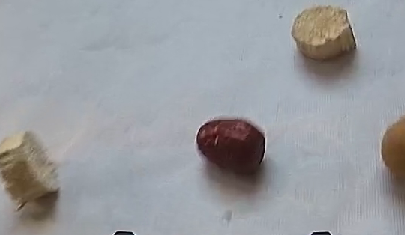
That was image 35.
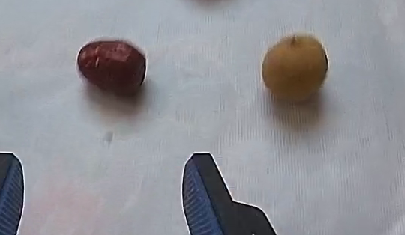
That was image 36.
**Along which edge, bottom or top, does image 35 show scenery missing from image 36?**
Top.

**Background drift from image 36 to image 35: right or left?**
Right.

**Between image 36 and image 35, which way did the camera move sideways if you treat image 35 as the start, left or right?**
Right.

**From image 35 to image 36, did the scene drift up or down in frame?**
Up.

